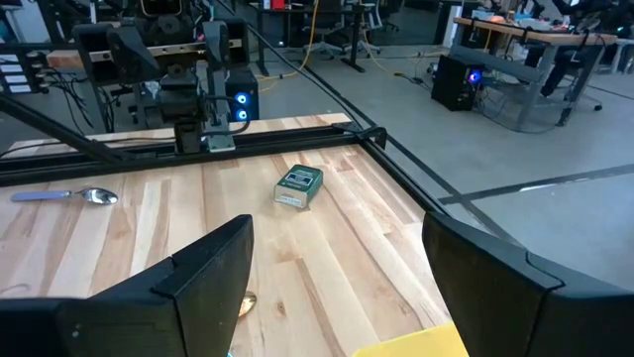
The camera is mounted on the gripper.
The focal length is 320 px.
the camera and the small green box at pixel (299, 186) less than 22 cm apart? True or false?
False.
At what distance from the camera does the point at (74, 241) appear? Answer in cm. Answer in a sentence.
The point at (74, 241) appears at a camera distance of 44.8 cm.
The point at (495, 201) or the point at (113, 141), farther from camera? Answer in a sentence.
Ranking the point at (495, 201) and the point at (113, 141) by depth, the farther comes out as the point at (495, 201).
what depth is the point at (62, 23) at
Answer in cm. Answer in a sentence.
From the lens, the point at (62, 23) is about 146.1 cm away.
